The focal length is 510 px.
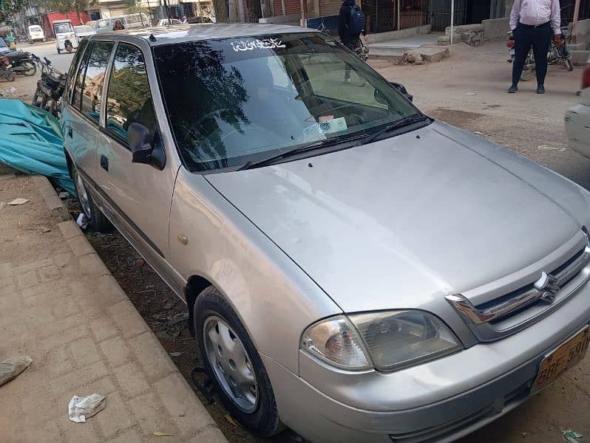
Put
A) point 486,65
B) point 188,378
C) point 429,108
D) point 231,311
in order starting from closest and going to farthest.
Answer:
point 231,311, point 188,378, point 429,108, point 486,65

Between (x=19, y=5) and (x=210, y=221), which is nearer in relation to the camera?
(x=210, y=221)

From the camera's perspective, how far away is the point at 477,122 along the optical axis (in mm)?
7238

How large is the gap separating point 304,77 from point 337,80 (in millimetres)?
318

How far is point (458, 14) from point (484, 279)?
670 inches

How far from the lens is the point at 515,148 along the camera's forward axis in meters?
5.97

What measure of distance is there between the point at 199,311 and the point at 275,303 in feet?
2.17

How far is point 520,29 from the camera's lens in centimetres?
850

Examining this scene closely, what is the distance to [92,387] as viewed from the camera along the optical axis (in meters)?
2.59

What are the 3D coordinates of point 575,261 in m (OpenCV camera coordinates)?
(1.18, 0.17, 2.13)

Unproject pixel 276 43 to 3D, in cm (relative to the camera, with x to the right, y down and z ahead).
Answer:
(-12, -114, 323)

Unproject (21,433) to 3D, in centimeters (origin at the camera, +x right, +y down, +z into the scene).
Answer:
(-128, 99, 236)

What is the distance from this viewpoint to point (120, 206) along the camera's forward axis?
3410 mm

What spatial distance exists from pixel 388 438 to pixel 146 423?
1188 millimetres

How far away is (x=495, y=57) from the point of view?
1245 centimetres

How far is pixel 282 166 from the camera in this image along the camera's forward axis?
2.53 metres

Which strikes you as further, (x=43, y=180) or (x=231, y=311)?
(x=43, y=180)

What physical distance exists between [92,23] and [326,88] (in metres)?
40.9

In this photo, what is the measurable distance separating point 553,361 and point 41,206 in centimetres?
482

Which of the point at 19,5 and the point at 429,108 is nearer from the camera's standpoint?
the point at 429,108

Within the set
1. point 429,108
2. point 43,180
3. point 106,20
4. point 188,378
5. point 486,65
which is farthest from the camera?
point 106,20

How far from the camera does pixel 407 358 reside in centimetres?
175

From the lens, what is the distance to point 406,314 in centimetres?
176
